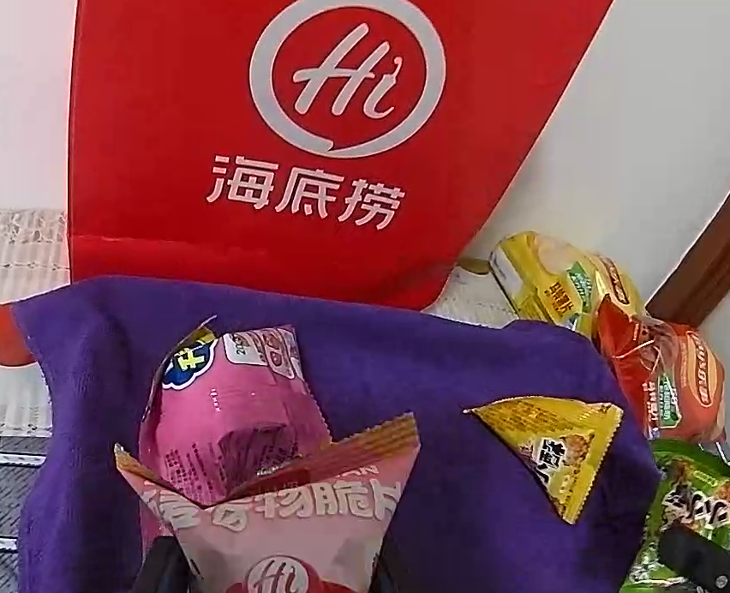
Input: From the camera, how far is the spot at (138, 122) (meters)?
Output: 0.202 meters
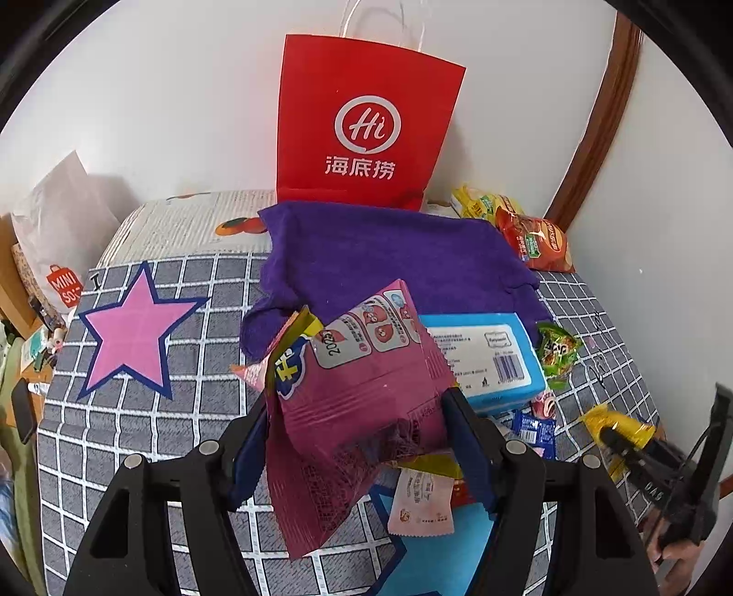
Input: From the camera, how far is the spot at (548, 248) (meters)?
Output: 0.418 meters
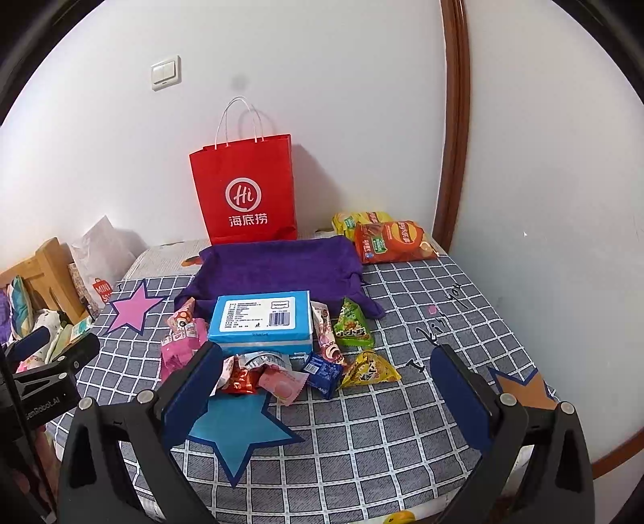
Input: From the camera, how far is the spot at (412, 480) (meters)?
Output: 0.203 meters
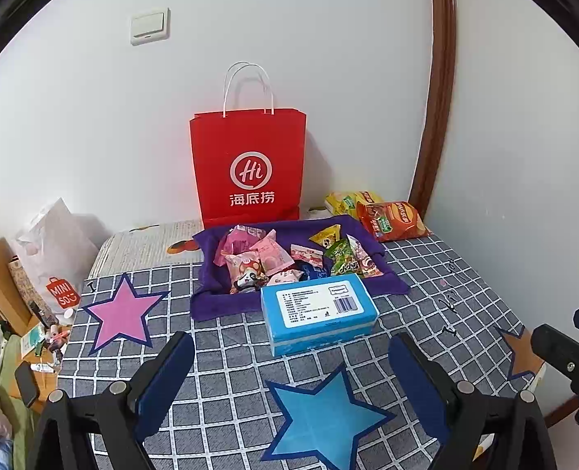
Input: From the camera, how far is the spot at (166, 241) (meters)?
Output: 0.545 meters
